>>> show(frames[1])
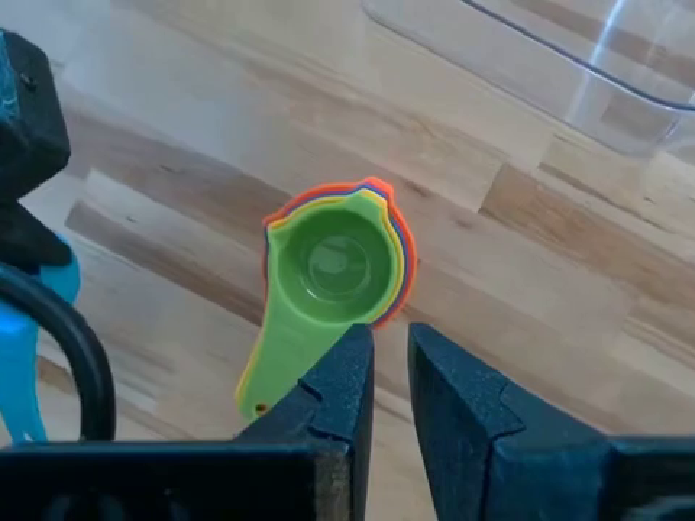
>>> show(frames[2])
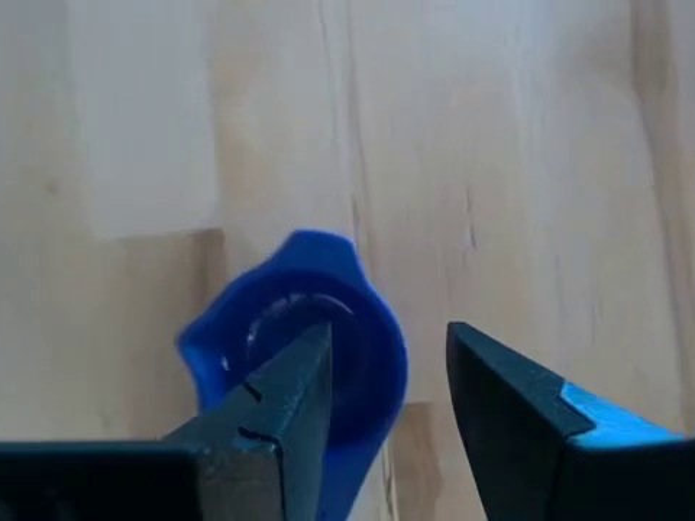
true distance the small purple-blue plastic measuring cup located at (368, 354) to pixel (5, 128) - 13.7 centimeters.
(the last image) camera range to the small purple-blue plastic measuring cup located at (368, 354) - 11.9 centimeters.
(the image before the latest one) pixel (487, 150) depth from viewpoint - 30.9 centimeters.
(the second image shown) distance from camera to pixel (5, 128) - 15.0 centimeters.
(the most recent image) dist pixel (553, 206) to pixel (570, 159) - 1.4 centimeters.
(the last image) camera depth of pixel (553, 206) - 13.3 centimeters.
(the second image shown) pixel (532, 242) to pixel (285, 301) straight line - 7.2 centimeters.
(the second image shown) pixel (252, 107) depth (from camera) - 14.2 centimeters.
